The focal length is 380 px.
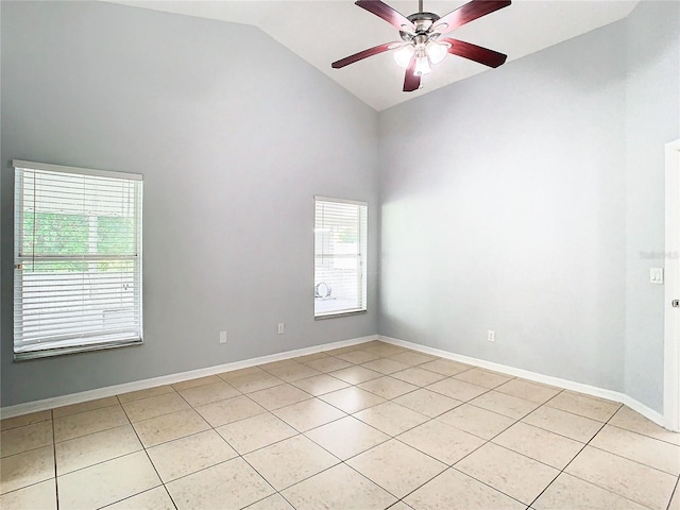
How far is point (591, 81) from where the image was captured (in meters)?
3.50

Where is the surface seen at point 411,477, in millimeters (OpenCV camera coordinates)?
(426, 1323, 2240)

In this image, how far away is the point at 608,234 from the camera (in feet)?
11.2

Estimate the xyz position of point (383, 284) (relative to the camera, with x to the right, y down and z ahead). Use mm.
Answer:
(636, 432, 5570)

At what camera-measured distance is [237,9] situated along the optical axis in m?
3.81

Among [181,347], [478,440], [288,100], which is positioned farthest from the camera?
[288,100]

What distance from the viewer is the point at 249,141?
168 inches

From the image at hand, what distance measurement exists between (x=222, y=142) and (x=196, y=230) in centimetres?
99

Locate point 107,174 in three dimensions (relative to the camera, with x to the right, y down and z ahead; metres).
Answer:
(-2.09, -0.72, 3.39)

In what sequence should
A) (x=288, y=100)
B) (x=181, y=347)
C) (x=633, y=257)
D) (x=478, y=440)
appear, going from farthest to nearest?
(x=288, y=100), (x=181, y=347), (x=633, y=257), (x=478, y=440)

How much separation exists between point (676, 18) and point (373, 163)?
11.3 ft

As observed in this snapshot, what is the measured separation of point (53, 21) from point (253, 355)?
3613mm

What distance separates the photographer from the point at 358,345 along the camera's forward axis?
209 inches

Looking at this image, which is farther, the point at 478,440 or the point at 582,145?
the point at 582,145

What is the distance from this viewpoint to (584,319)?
356 cm

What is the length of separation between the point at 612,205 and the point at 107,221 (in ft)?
15.0

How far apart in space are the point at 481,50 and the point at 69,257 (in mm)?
3698

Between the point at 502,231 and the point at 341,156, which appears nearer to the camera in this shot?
the point at 502,231

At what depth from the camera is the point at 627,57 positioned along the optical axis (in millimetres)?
3273

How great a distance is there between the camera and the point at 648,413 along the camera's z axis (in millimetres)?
3010

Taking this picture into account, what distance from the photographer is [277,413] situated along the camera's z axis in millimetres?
3115

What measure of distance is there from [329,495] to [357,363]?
243cm

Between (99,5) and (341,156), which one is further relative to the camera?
(341,156)
